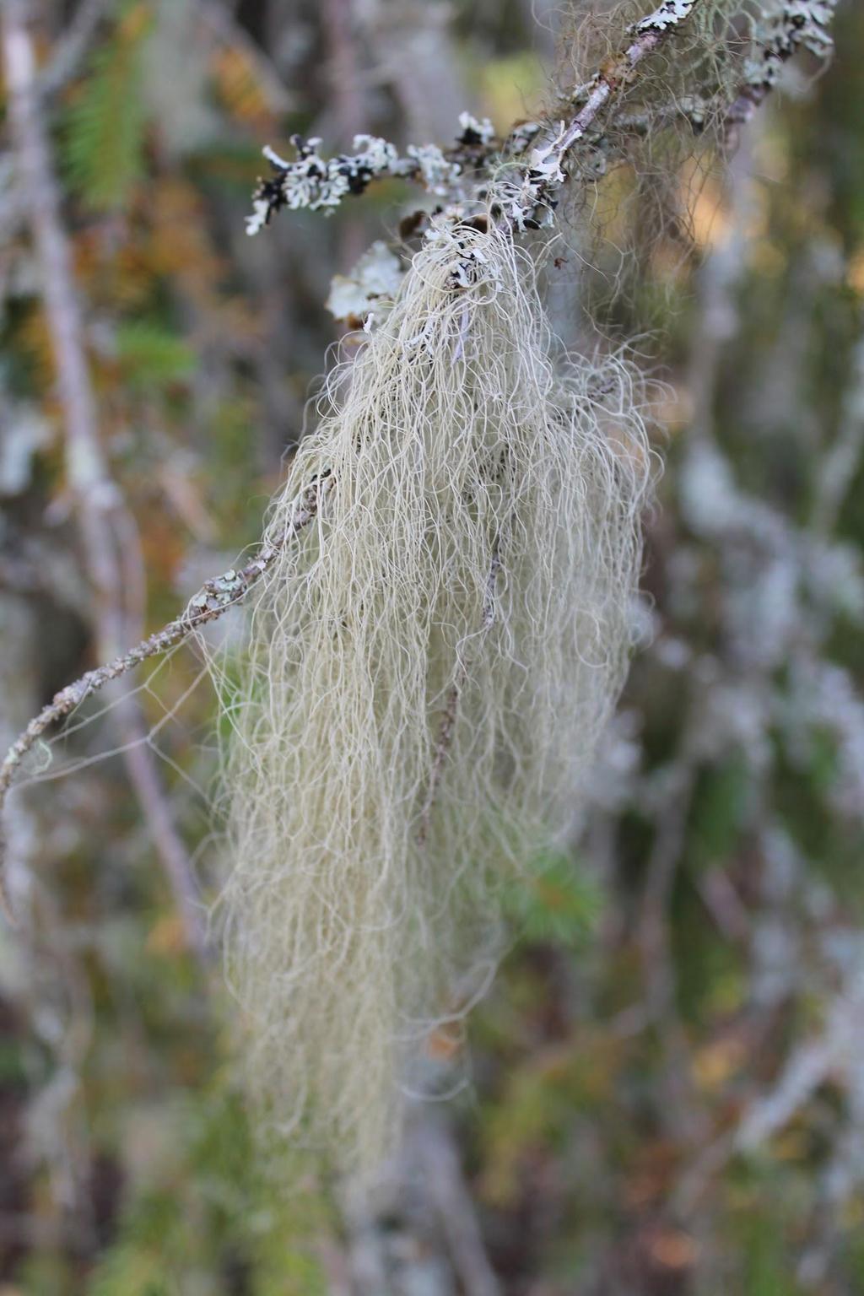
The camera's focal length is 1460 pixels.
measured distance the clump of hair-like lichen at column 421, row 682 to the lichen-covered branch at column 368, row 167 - 11.5 cm
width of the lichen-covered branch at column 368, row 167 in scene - 1.1 cm
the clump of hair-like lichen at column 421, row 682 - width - 8.1 cm
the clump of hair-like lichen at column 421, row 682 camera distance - 30.5 cm
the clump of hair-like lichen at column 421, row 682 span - 20.4 cm
